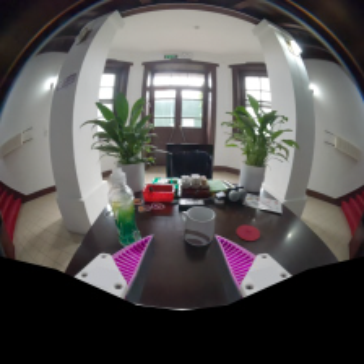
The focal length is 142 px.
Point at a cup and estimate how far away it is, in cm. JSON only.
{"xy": [199, 225], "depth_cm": 37.0}
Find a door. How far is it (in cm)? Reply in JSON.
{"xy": [179, 101], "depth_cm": 332.4}
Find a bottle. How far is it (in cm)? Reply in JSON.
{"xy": [124, 213], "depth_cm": 32.3}
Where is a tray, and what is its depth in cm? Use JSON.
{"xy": [158, 195], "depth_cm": 62.4}
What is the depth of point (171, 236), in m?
0.43
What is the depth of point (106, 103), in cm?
281.2
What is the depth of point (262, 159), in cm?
72.8
